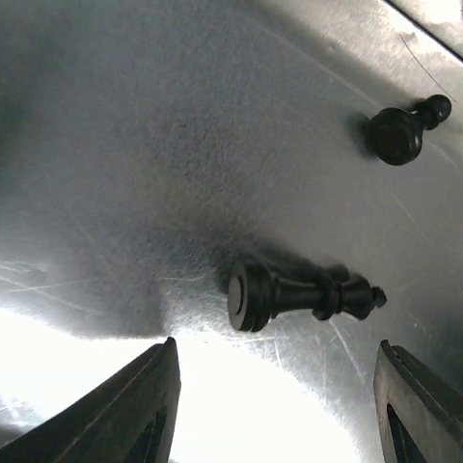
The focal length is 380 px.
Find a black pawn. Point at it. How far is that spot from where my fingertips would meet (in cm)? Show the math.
Where the fingertips would meet: at (278, 364), depth ~ 9.6 cm
Black pawn: at (395, 129), depth ~ 10.4 cm
Forward = object depth - fingertip depth = 10.4 - 9.6 = 0.8 cm
Right of the fingertips ~ 3.2 cm
Down from the fingertips ~ -6.2 cm
Total distance = sqrt(forward**2 + right**2 + down**2) = sqrt(0.8**2 + 3.2**2 + (-6.2)**2) = 7.0 cm
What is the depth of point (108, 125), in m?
0.094
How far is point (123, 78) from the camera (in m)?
0.093
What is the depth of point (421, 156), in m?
0.117
